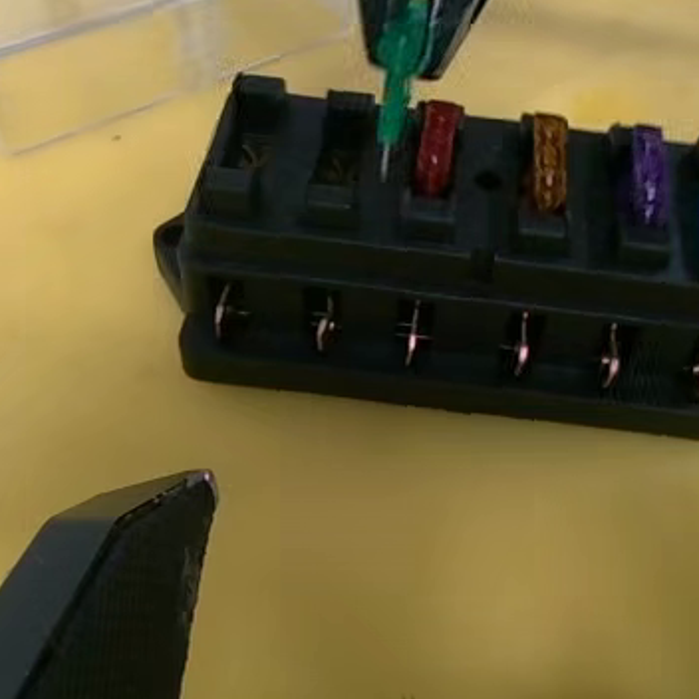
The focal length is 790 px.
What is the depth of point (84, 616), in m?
0.066
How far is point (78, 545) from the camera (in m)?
0.070
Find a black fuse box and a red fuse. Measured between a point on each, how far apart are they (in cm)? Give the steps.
Black fuse box: pixel (324, 279), depth: about 12.3 cm
Red fuse: pixel (439, 128), depth: about 12.4 cm
Difference across the image: about 3.0 cm
Depth difference = 12.4 - 12.3 = 0.1 cm
Total distance = sqrt(difference across the image^2 + depth difference^2) = sqrt(3.0^2 + 0.1^2) = 3.0 cm
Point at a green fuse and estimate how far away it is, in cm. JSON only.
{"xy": [404, 40], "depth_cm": 11.3}
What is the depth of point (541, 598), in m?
0.115
